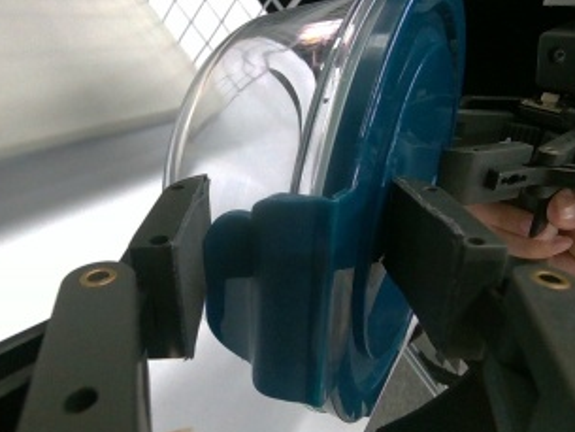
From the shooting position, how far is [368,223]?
10.4 centimetres

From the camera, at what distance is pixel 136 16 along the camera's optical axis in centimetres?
36.4

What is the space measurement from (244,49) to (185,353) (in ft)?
0.35

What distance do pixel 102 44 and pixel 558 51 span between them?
0.31 meters

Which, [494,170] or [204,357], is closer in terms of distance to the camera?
[494,170]

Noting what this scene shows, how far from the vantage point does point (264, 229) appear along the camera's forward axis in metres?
0.09

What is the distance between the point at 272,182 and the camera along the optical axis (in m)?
0.11

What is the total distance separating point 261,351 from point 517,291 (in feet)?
0.19

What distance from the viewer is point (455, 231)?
0.265 ft

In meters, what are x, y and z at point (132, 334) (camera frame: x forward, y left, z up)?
(0.060, 0.023, -0.018)

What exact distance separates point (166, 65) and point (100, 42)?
0.188 feet

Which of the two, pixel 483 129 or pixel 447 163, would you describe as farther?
pixel 483 129

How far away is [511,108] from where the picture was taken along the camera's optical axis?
0.25m

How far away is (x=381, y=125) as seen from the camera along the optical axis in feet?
0.32

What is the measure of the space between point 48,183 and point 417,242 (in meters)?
0.24

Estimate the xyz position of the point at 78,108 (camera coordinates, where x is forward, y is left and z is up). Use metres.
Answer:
(0.276, 0.144, 0.074)

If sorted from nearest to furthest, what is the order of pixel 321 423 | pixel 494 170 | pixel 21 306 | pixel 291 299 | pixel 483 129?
pixel 291 299, pixel 494 170, pixel 21 306, pixel 483 129, pixel 321 423

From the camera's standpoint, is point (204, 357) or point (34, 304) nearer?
point (34, 304)

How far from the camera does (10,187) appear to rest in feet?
0.77

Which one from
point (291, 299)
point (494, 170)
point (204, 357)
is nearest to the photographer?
point (291, 299)

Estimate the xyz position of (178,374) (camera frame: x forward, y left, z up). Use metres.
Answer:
(0.246, 0.067, -0.096)

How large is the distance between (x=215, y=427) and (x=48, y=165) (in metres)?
0.20

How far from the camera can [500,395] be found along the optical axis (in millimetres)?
69
